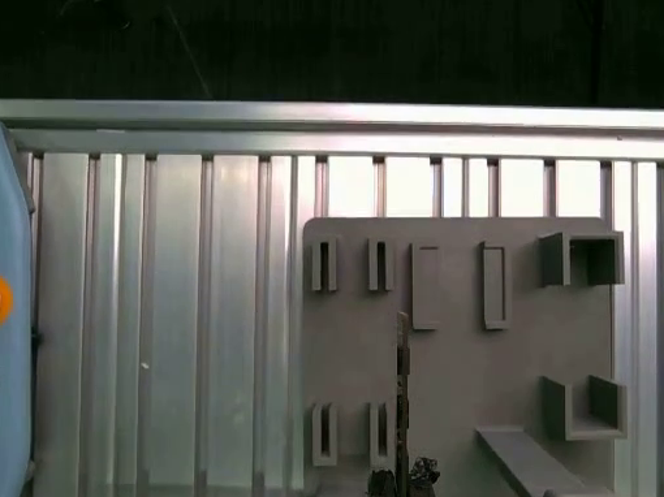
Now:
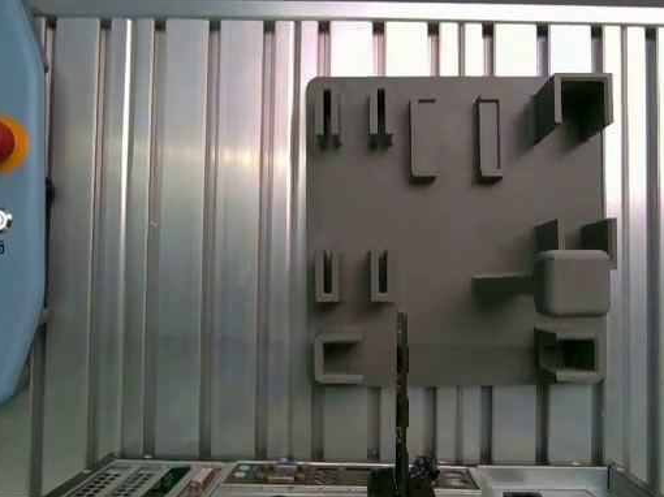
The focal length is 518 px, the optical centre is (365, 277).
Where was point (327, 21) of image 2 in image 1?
[325, 155]
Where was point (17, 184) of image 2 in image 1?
[1, 341]
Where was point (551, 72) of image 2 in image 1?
[558, 213]
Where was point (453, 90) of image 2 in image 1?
[456, 233]
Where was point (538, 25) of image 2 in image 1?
[545, 159]
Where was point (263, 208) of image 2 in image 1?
[258, 351]
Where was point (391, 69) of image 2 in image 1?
[391, 208]
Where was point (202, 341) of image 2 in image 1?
[195, 490]
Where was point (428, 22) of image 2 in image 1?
[431, 156]
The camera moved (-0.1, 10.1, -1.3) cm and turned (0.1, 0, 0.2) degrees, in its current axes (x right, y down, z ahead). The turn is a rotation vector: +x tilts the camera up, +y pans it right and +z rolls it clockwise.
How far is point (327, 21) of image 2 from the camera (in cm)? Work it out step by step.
In image 1: (325, 155)
Lens distortion: small
With the camera's turn undone = (325, 155) rotated by (-0.1, 0, -0.2) degrees = (325, 156)
Disparity in y = 156 - 21 = 135 px
Pixels from centre = 156 - 277 = -121 px
Depth = (focal length · move down - pixels from centre · move ahead) / disparity = (518 · 10.1 - (-121) · (-1.3)) / 135 = (5231.8 - 157.3) / 135 = 5074.5 / 135 = 37.6 cm
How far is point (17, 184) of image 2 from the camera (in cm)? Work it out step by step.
In image 1: (1, 341)
Lens distortion: small
With the camera's turn undone = (1, 341) rotated by (-0.1, 0, -0.2) degrees = (1, 343)
Disparity in y = 343 - 184 = 159 px
Pixels from centre = 343 - 277 = 66 px
Depth = (focal length · move down - pixels from centre · move ahead) / disparity = (518 · 10.1 - 66 · (-1.3)) / 159 = (5231.8 - (-85.8)) / 159 = 5317.6 / 159 = 33.4 cm
